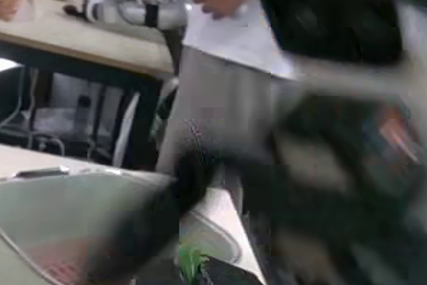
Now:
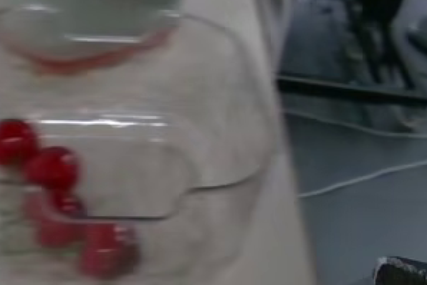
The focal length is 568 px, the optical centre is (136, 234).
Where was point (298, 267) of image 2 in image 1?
out of view
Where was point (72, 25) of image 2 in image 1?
out of view
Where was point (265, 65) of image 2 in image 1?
out of view
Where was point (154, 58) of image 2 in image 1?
out of view
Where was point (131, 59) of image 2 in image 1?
out of view
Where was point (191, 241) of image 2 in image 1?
out of view
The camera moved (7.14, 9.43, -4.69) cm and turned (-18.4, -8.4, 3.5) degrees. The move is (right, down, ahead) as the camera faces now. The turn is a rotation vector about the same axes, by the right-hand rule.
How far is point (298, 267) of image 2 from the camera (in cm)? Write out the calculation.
Match in image 1: out of view, so can't triangulate
Estimated depth ≈ 30.0 cm
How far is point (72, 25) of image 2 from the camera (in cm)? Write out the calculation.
Match in image 1: out of view, so can't triangulate
Estimated depth ≈ 37.1 cm
